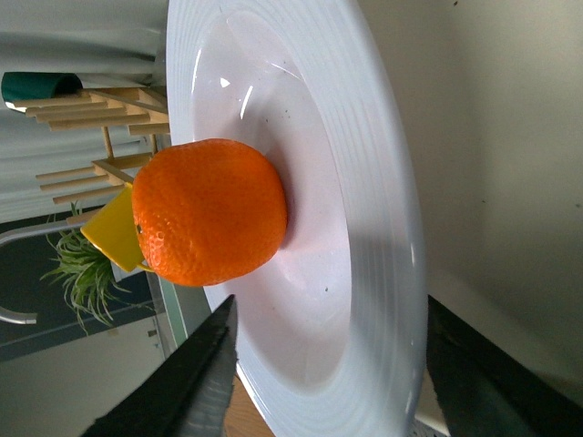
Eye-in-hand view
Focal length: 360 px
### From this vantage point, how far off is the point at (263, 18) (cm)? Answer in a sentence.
The estimated depth of the point at (263, 18) from the camera is 9.9 cm.

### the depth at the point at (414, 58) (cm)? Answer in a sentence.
By my estimate, the point at (414, 58) is 8.7 cm from the camera.

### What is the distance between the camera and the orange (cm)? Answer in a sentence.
The image puts the orange at a depth of 14.1 cm.

